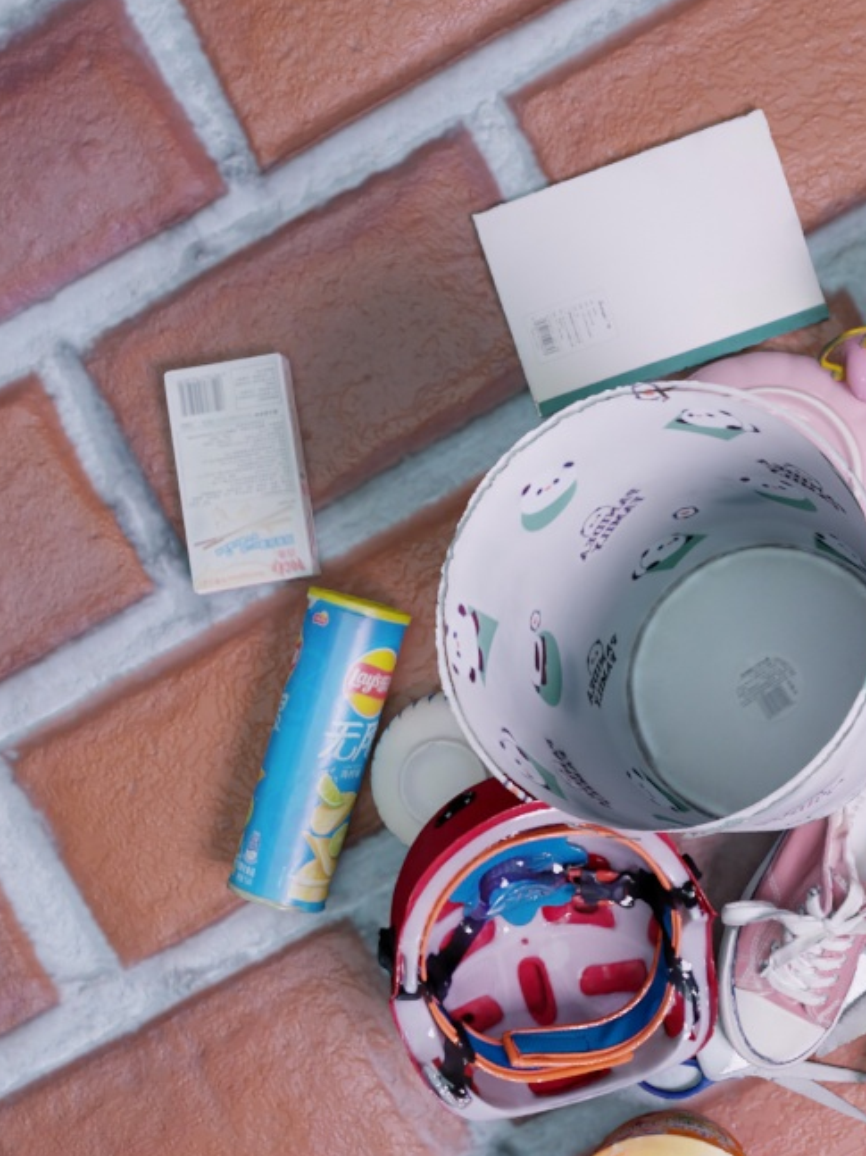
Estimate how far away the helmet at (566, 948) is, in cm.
103.5
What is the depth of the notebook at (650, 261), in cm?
111.3
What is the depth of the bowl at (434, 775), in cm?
109.8
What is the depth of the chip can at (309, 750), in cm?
110.5
